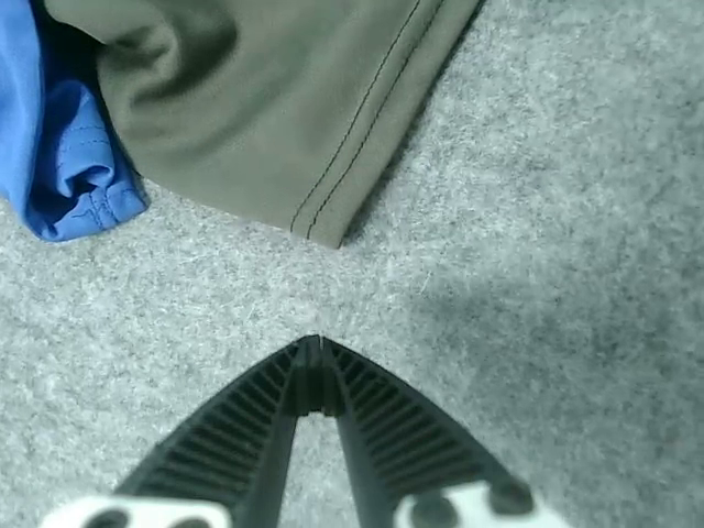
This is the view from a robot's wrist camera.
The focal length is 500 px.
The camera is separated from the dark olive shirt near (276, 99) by 18.6 centimeters.
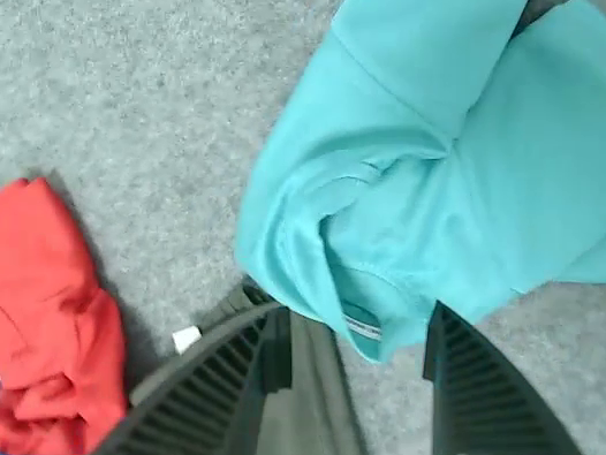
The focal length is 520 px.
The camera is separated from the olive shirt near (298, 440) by 26.8 centimeters.
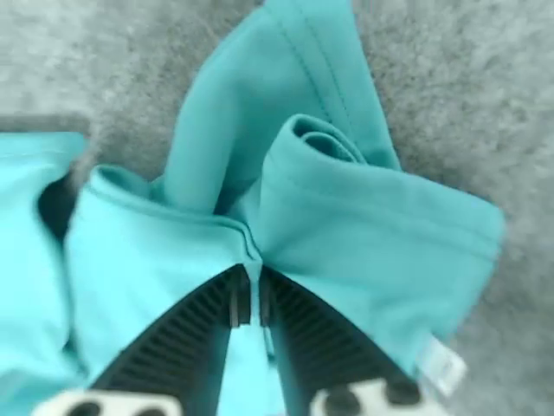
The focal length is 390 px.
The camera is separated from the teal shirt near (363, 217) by 12.1 centimeters.
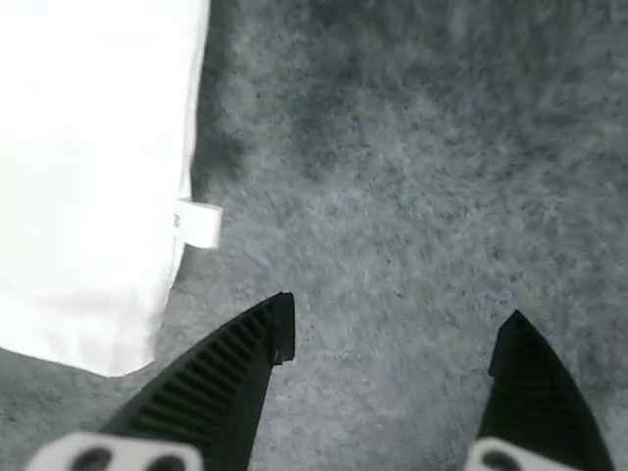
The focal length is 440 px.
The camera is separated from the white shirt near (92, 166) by 14.5 centimeters.
